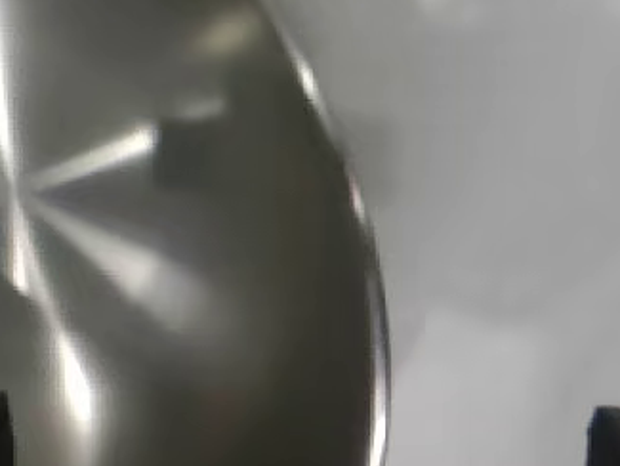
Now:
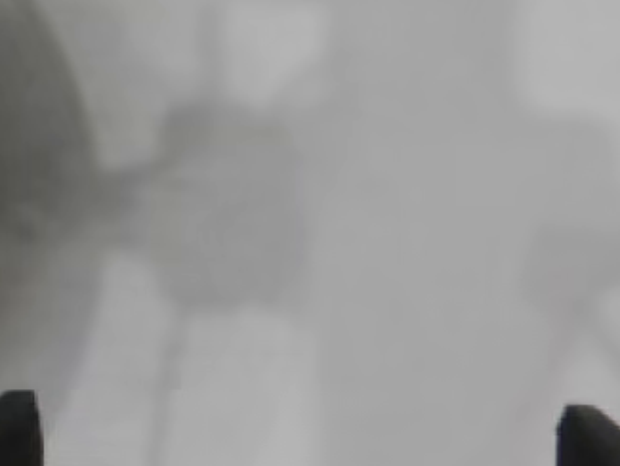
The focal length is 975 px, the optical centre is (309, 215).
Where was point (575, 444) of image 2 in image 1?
on the gripper
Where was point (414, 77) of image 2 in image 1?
out of view
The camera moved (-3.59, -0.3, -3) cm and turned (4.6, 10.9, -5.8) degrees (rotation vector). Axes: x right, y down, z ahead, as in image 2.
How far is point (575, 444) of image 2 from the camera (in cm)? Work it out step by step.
Match in image 1: it moves with the camera, so can't triangulate
Depth ≈ 11.5 cm
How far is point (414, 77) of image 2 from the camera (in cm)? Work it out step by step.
Match in image 1: out of view, so can't triangulate
Depth ≈ 28.4 cm
